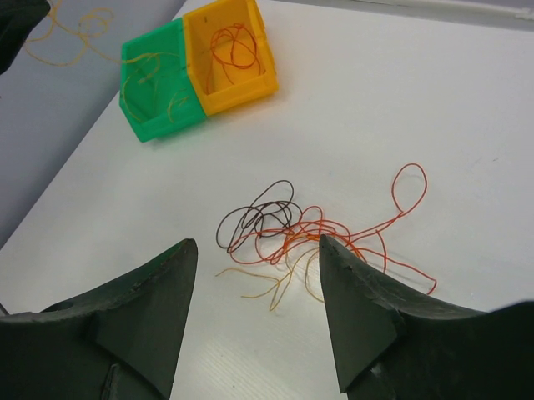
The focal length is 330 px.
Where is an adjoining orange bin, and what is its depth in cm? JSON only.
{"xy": [230, 62], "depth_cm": 56.3}
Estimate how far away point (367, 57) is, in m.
0.49
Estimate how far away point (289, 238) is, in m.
0.41
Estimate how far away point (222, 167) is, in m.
0.49
